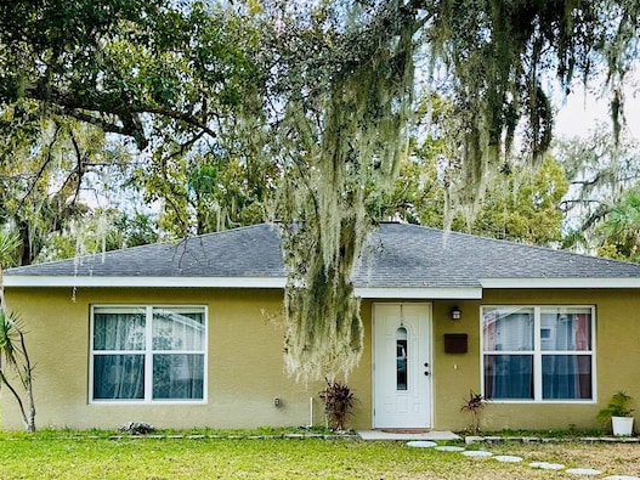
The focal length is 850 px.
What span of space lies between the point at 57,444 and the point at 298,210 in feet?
14.7

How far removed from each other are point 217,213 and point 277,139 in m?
3.12

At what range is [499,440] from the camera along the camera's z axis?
10341mm

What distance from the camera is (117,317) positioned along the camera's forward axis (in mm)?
11411

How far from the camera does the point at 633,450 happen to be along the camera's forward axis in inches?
384

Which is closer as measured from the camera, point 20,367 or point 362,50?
point 362,50

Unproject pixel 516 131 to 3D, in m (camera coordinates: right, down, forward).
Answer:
(1.58, -0.87, 6.76)

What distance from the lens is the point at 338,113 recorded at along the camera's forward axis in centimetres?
657

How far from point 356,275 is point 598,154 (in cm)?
1424

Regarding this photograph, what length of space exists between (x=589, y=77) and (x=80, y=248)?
7414 mm

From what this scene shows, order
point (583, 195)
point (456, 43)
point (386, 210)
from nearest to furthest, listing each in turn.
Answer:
1. point (456, 43)
2. point (386, 210)
3. point (583, 195)

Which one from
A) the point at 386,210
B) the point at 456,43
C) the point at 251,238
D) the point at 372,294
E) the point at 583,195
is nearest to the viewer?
the point at 456,43

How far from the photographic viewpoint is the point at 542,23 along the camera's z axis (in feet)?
19.8

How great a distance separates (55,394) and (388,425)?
442 cm

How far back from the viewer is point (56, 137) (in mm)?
8440

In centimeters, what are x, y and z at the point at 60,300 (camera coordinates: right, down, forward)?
(-343, 80, 1127)

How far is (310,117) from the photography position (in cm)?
664

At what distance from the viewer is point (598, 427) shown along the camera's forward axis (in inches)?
441

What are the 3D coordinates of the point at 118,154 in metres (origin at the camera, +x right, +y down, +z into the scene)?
(-2.29, -0.97, 9.68)

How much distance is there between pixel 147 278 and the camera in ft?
35.9

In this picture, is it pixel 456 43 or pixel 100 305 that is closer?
pixel 456 43

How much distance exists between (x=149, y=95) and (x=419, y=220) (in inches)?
602
